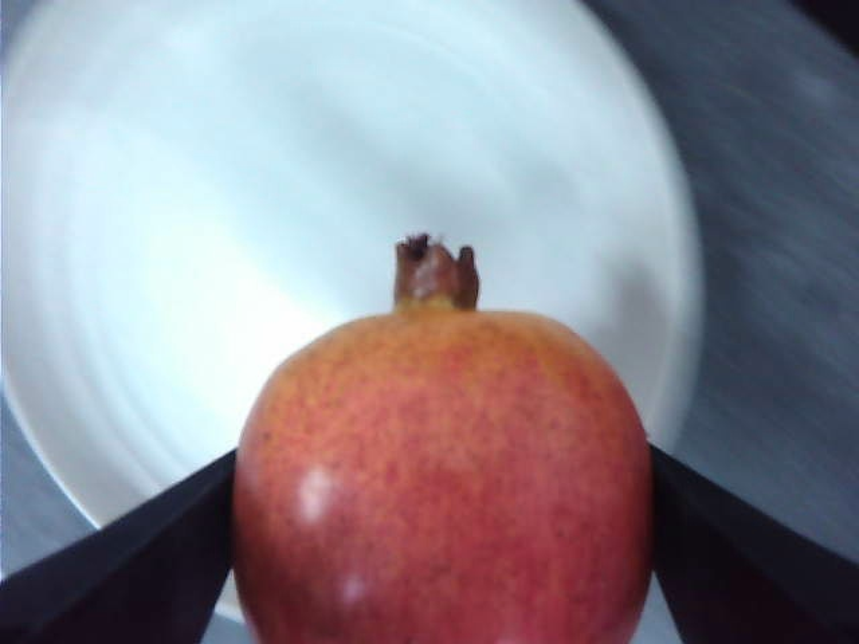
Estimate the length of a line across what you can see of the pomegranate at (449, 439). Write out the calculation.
Real size ≈ 7.0 cm
Edge pixels: (240, 439), (644, 439)
Size in pixels = 644 - 240 = 404 px
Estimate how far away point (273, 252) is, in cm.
18.8
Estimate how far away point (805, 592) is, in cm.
7.4
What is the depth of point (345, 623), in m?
0.083
